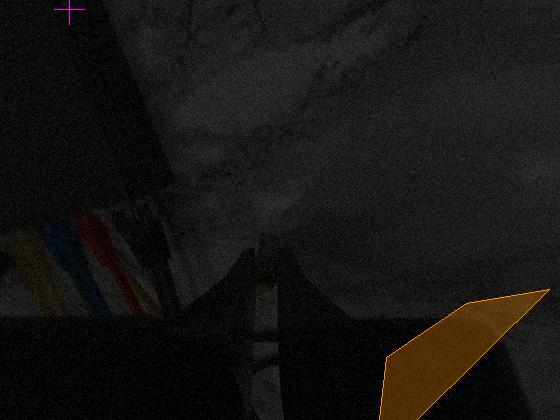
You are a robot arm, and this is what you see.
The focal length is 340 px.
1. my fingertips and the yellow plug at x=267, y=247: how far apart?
0.5 centimetres
